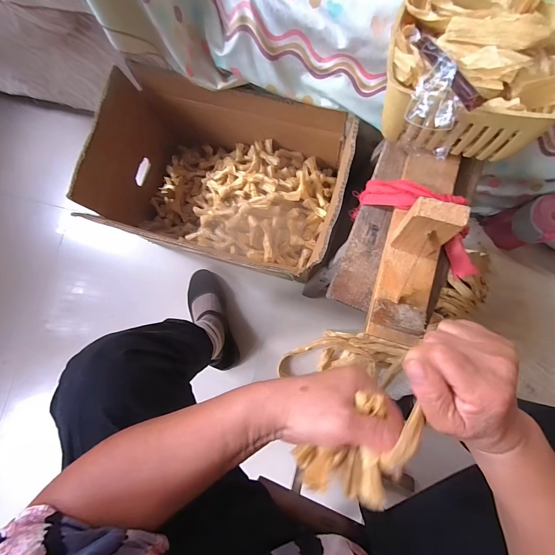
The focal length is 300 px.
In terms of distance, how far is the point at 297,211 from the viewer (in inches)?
23.53

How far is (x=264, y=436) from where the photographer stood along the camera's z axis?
256 mm

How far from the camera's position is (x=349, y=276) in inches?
15.12

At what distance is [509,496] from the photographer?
24.0 centimetres

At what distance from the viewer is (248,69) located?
0.454 m

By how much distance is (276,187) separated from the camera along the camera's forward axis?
61.2 centimetres

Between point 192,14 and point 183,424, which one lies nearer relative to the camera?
point 183,424

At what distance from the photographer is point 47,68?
2.177 feet

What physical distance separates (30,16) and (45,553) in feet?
2.199

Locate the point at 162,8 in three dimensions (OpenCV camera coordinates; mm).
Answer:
(-155, -364, 410)

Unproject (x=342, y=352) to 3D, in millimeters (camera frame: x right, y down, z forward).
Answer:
(148, 171, 695)

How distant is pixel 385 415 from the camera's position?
0.768 ft

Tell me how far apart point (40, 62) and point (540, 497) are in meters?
1.024

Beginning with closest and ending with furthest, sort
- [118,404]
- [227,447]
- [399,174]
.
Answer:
[227,447]
[118,404]
[399,174]

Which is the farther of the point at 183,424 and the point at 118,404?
the point at 118,404

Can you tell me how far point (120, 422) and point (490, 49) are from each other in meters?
0.502

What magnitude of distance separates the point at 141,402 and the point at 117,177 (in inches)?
19.88

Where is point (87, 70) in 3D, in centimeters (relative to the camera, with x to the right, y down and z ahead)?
(-39.3, -42.8, 62.7)

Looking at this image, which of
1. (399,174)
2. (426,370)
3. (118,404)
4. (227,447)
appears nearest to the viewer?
(426,370)

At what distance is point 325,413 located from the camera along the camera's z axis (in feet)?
0.760

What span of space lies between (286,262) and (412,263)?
277 mm

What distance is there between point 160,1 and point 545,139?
1.937ft

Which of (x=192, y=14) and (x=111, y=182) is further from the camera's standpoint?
(x=111, y=182)
